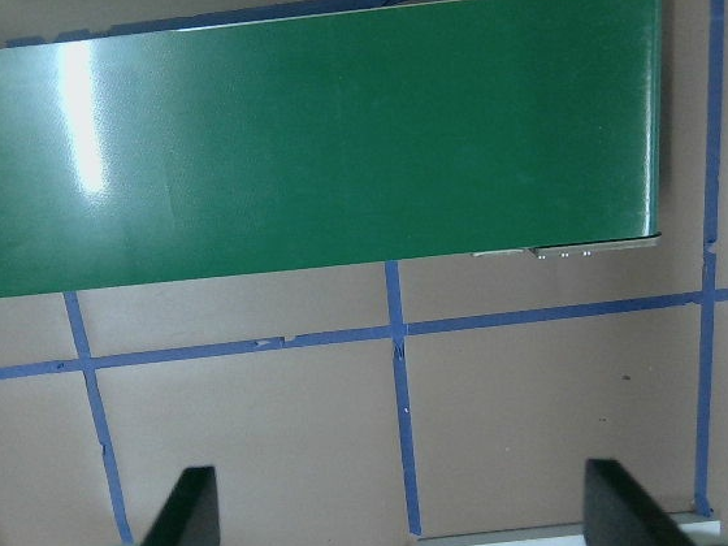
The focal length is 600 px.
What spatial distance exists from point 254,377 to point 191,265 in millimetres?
134

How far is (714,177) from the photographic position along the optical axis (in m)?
0.44

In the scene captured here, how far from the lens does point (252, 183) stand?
36.8cm

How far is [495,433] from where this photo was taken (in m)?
0.49

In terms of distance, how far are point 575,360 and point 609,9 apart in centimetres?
25.9

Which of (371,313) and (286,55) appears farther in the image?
(371,313)

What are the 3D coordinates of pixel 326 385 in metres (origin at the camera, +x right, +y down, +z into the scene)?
(-0.029, 0.089, 0.482)

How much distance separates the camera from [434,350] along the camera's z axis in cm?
47.5

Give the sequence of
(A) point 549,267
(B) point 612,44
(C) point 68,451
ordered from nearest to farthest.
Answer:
(B) point 612,44 → (A) point 549,267 → (C) point 68,451

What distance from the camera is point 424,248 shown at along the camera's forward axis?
1.243 ft

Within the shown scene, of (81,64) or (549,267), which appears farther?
(549,267)

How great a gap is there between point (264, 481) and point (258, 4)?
37.0cm

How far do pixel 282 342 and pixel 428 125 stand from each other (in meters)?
0.21

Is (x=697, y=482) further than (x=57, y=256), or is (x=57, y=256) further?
(x=697, y=482)

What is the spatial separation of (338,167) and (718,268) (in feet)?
0.99

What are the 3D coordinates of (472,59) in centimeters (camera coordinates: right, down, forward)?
(6.3, -12.4, 35.0)

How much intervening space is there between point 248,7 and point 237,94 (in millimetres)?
90

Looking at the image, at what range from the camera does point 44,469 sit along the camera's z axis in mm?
500

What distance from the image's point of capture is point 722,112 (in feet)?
1.40

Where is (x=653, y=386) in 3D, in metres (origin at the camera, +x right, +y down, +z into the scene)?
(0.229, 0.090, 0.486)

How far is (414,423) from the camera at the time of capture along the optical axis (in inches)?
19.36

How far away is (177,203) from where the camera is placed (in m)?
0.37

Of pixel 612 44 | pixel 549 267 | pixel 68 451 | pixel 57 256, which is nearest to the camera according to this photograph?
pixel 612 44
